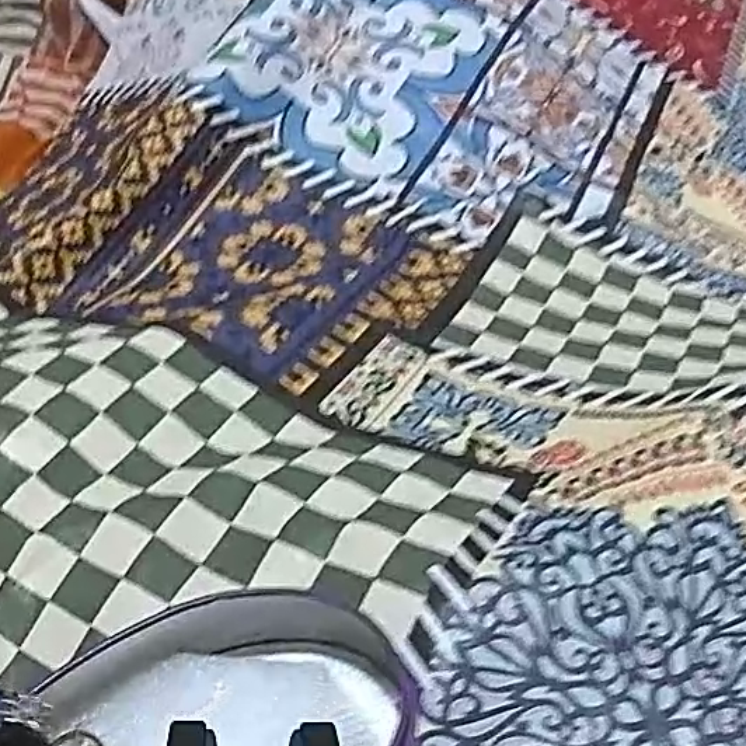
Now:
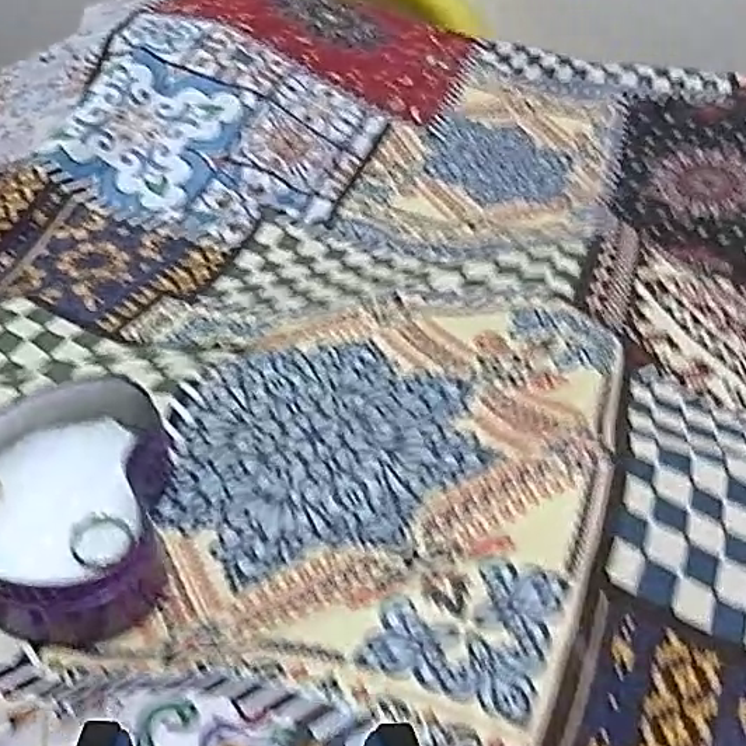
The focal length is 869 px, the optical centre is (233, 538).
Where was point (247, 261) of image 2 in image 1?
[498, 277]
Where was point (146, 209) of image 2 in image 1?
[350, 175]
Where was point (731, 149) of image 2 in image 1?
out of view
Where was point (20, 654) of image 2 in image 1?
out of view
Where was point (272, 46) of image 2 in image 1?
out of view
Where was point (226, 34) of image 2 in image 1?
out of view
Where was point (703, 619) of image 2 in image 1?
out of view
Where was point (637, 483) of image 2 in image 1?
out of view
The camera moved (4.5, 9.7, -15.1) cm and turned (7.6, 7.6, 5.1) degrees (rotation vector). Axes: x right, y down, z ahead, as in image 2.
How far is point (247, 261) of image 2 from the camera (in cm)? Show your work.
Match in image 1: (498, 277)
Lens distortion: too large to triangulate
Depth by eye ≈ 50.0 cm
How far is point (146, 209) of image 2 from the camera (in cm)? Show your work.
Match in image 1: (350, 175)
Lens distortion: too large to triangulate
Depth by eye ≈ 52.2 cm
